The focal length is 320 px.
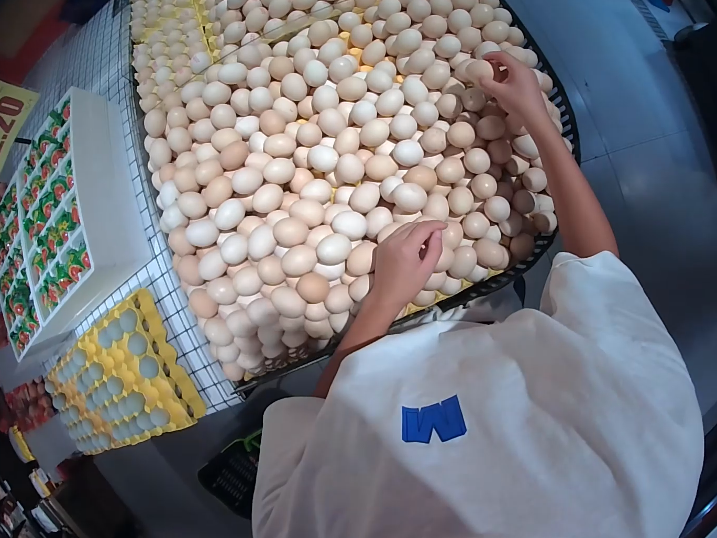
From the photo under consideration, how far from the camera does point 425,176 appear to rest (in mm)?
472

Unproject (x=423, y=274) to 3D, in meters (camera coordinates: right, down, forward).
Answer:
(0.080, 0.007, 0.394)

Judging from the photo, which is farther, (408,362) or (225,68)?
(225,68)

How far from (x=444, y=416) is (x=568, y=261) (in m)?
0.21

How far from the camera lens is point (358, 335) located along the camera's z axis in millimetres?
413

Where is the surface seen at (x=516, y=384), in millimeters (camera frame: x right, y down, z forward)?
(124, 91, 220)

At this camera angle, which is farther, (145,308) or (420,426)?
(145,308)

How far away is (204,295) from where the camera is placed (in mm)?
456

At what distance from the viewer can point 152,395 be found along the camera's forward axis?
19.99 inches

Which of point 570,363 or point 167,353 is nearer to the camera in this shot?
point 570,363

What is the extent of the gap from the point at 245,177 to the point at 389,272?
0.27 m

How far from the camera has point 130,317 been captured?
493 millimetres

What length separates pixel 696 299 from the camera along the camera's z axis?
1555mm

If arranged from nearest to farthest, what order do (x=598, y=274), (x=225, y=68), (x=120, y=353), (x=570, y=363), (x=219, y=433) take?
(x=570, y=363)
(x=598, y=274)
(x=225, y=68)
(x=120, y=353)
(x=219, y=433)

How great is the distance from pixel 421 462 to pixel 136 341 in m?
0.57

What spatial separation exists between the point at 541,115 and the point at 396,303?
0.31 m

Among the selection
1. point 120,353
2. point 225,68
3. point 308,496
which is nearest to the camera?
point 308,496

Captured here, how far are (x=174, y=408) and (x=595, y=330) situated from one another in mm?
661

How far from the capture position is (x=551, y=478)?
0.14m

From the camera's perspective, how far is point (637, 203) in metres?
1.25

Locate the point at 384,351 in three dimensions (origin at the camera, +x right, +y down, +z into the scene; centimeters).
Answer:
(2.8, 9.1, 34.7)

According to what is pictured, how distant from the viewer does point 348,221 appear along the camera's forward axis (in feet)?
1.54

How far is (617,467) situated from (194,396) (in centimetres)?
68.9
